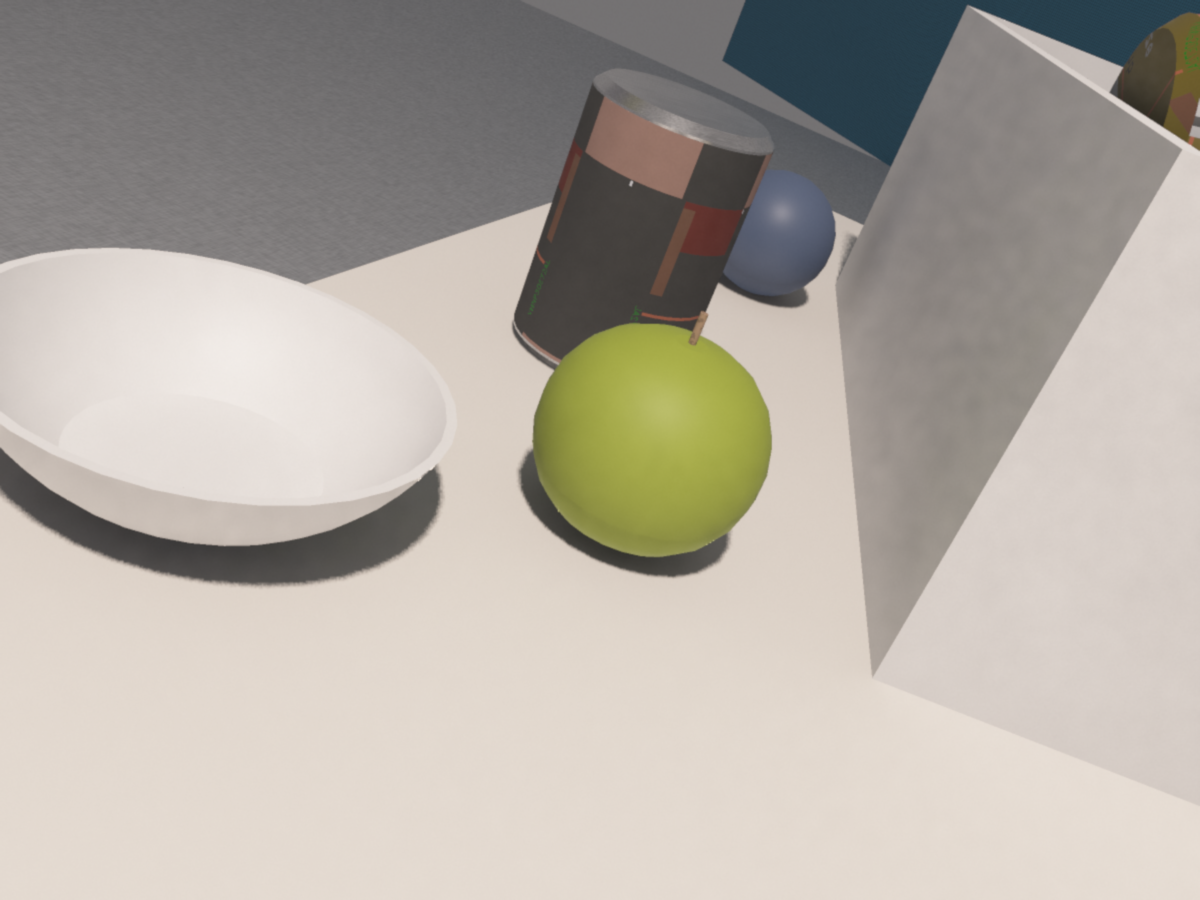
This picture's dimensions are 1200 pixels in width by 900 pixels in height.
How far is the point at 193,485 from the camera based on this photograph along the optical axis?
12.47 inches

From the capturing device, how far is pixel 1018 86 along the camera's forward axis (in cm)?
46.0

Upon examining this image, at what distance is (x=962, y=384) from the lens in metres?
0.382

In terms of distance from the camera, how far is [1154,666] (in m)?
0.341

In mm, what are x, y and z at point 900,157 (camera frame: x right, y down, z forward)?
(169, -164, 661)

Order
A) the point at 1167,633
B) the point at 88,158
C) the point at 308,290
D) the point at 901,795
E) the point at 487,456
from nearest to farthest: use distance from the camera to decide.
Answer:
the point at 901,795
the point at 1167,633
the point at 308,290
the point at 487,456
the point at 88,158

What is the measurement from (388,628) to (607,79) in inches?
9.28

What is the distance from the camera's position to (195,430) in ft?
1.114

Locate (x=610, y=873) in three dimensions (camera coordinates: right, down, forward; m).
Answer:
(0.002, 0.092, 0.256)

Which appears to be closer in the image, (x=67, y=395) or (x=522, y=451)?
(x=67, y=395)

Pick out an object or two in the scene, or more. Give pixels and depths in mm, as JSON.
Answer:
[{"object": "can", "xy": [640, 212], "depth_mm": 432}, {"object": "bowl", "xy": [209, 396], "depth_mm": 357}]

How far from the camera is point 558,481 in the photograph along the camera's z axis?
34.6 centimetres

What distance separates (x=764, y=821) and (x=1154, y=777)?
0.146 m

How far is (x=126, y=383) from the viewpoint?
34.4cm

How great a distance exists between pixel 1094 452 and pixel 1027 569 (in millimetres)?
39

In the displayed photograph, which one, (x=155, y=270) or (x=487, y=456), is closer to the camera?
(x=155, y=270)

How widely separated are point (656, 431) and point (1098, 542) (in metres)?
0.126

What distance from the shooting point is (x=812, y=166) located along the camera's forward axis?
428.2cm
